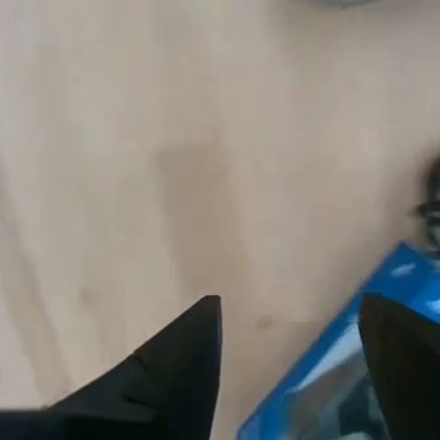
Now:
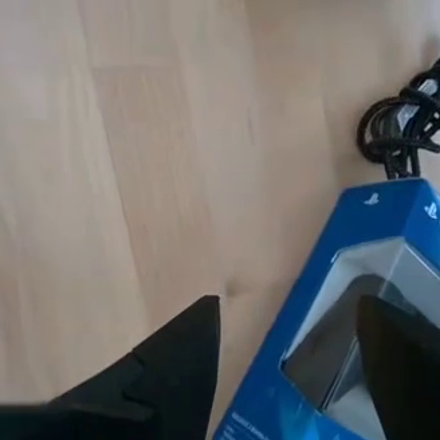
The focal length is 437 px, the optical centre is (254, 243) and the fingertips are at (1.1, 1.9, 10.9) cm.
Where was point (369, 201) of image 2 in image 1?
[401, 270]
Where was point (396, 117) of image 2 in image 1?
out of view
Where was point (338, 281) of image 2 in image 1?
[350, 341]
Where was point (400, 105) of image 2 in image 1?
out of view
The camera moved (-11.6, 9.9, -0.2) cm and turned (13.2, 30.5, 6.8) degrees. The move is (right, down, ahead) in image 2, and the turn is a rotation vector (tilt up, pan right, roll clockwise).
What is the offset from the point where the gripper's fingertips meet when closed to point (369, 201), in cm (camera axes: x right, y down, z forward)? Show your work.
In image 1: (401, 270)
Lens distortion: small
Without the rotation = (401, 270) rotated by (-13.2, -30.5, -6.8) degrees = (171, 370)
Parallax in x = 171 - 369 = -198 px
Pixels from centre = 171 - 254 = -83 px
Depth = (focal length · move right - pixels from centre · move ahead) / parallax = (437 · (-11.6) - (-83) · (-0.2)) / (-198) = (-5069.2 - 16.6) / (-198) = -5085.8 / (-198) = 25.7 cm
Right of the camera = (x - centre x) · depth / focal length = (369 - 254) · 25.7 / 437 = 6.8 cm
Down from the camera = (y - centre y) · depth / focal length = (201 - 243) · 25.7 / 437 = -2.5 cm
Offset = (right, down, depth) - fingertips = (6.8, -2.5, 25.7) - (1.1, 1.9, 10.9) = (5.7, -4.4, 14.8) cm
Would closing now pinch that exact spot? no
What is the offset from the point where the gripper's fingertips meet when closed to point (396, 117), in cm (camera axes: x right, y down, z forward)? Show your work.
In image 1: out of view, so can't triangulate
Depth by eye ≈ 28.4 cm
Right of the camera = (x - centre x) · depth / focal length = (396 - 254) · 28.4 / 437 = 9.2 cm
Down from the camera = (y - centre y) · depth / focal length = (117 - 243) · 28.4 / 437 = -8.2 cm
Offset = (right, down, depth) - fingertips = (9.2, -8.2, 28.4) - (1.1, 1.9, 10.9) = (8.1, -10.1, 17.5) cm
Would closing now pinch that exact spot? no
